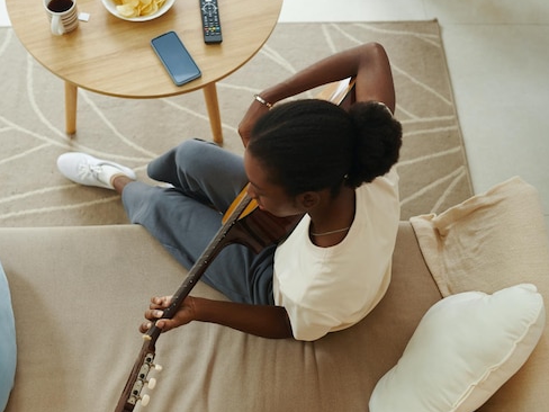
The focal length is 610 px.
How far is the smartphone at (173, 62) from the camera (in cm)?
159.3
